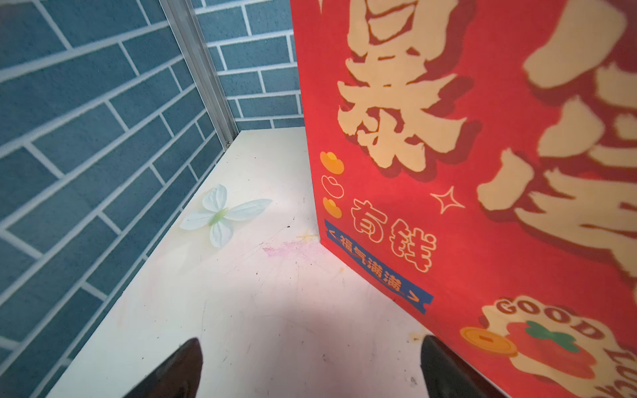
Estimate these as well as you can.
Prompt: what depth is the point at (217, 367) at
[A] 17.2 cm
[B] 35.3 cm
[C] 147.7 cm
[D] 72.2 cm
Response: A

Prompt: What depth does the camera see the point at (570, 383) at?
[A] 23.0 cm
[B] 15.8 cm
[C] 10.8 cm
[D] 33.6 cm
Response: C

Prompt: whats closer to the camera the point at (333, 48) or the point at (562, 112)
[A] the point at (333, 48)
[B] the point at (562, 112)
Response: B

Prompt: At what distance from the camera does the point at (457, 37) appear?
[A] 4.1 cm
[B] 7.4 cm
[C] 13.4 cm
[D] 2.2 cm
Response: B

